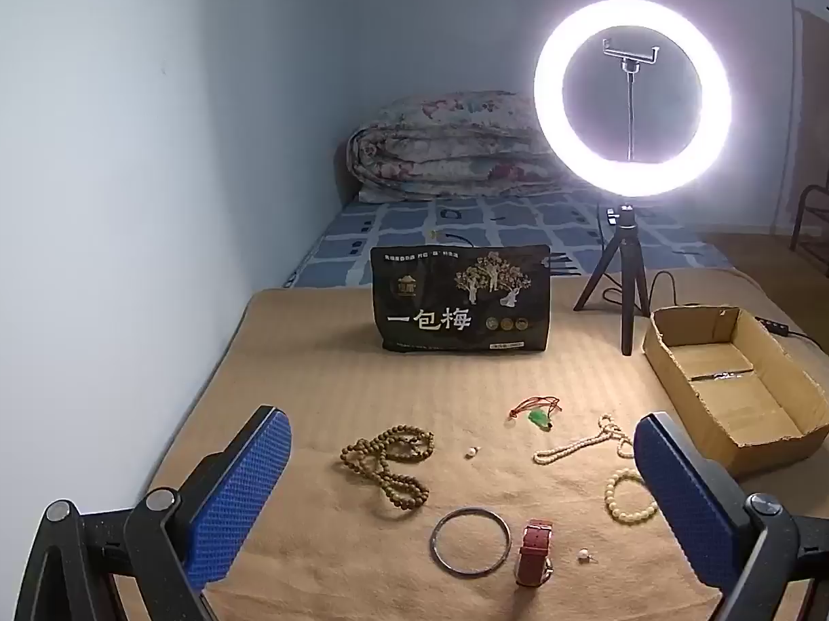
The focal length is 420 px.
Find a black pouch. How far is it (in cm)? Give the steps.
Position in the image: (435, 296)
Edges: (373, 299), (550, 298)
Apparent size = √((550 − 373)² + (299 − 298)²) = 177 px
True size ≈ 23.3 cm
Depth = focal length × true size / apparent size = 420 × 23.3 / 177 = 55.3 cm
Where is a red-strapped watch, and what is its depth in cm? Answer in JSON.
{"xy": [533, 565], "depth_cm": 25.8}
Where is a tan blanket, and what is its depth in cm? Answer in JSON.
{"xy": [334, 577], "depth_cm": 28.4}
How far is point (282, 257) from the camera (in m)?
0.83
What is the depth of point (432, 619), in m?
0.25
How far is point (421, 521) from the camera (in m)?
0.34
